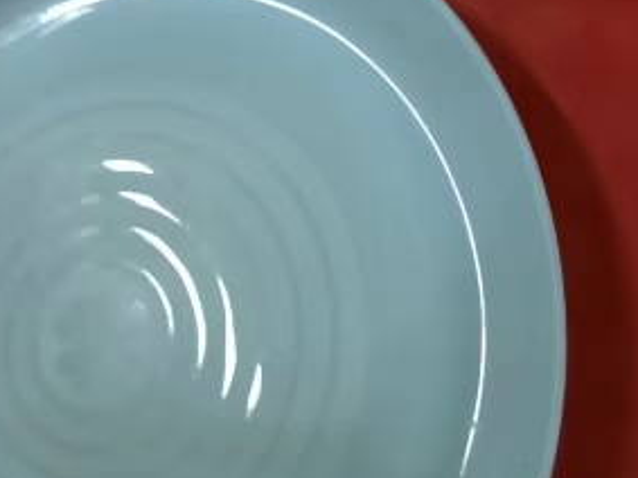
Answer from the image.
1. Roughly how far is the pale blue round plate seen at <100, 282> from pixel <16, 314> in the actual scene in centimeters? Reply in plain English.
The 3D distance between the pale blue round plate seen at <100, 282> and pixel <16, 314> comes to 2.2 cm.
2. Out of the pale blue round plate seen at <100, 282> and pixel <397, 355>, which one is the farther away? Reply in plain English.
Looking at the pale blue round plate seen at <100, 282> and pixel <397, 355>, the one further back is the pale blue round plate seen at <100, 282>.
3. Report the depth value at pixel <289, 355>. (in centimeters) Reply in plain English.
The z-distance from the camera to pixel <289, 355> is 14.3 cm.
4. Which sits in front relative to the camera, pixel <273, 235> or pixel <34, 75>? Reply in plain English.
Of pixel <273, 235> and pixel <34, 75>, the one in front from the camera's view is pixel <273, 235>.
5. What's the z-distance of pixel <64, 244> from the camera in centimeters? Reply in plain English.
The distance between the camera and pixel <64, 244> comes out to 16.4 cm.
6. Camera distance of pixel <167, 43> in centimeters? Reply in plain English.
The distance between the lens and pixel <167, 43> is 16.1 cm.
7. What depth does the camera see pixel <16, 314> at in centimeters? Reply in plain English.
The z-distance from the camera to pixel <16, 314> is 16.4 cm.
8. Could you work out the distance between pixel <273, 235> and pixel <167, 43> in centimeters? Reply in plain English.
The distance of pixel <273, 235> from pixel <167, 43> is about 4.9 cm.
